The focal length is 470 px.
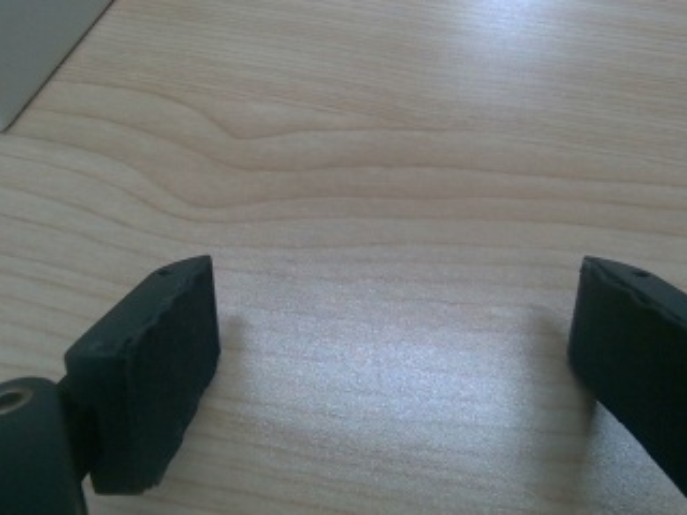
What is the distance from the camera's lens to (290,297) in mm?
112

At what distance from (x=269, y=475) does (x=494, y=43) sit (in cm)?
14.5

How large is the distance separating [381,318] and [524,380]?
1.36 inches

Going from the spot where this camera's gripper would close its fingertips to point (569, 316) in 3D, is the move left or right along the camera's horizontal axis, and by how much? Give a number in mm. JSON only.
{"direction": "right", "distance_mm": 42}

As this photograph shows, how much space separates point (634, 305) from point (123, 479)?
8.0cm

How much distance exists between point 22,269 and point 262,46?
0.098 meters

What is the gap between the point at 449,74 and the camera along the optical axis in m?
0.147

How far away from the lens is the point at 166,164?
0.132 meters

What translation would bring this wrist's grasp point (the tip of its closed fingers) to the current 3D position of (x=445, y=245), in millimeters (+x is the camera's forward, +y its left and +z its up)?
(6, -15, 9)

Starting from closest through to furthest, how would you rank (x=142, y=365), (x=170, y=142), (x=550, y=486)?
(x=142, y=365)
(x=550, y=486)
(x=170, y=142)

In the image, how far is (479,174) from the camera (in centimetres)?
12.8

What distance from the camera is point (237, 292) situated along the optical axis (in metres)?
0.113

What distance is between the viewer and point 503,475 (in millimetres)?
93

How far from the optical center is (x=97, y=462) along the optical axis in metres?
0.064

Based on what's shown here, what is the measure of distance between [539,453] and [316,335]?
53 mm

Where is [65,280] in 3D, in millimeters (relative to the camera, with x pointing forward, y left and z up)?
(115, 68, -5)

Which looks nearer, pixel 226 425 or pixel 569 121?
pixel 226 425

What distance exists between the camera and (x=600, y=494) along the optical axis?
0.298ft

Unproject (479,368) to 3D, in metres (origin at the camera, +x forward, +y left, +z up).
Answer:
(0.103, -0.030, -0.025)

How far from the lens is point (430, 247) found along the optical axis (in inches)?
4.63

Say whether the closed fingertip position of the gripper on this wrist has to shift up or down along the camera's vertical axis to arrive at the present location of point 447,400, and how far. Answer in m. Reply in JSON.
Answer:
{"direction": "down", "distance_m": 0.024}

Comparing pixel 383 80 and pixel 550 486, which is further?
pixel 383 80

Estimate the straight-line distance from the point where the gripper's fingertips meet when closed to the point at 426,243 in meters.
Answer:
0.015

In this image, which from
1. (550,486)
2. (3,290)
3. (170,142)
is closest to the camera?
(550,486)

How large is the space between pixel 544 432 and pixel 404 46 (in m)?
0.123

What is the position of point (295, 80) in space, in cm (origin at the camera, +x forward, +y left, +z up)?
(14.7, 1.5, 5.6)
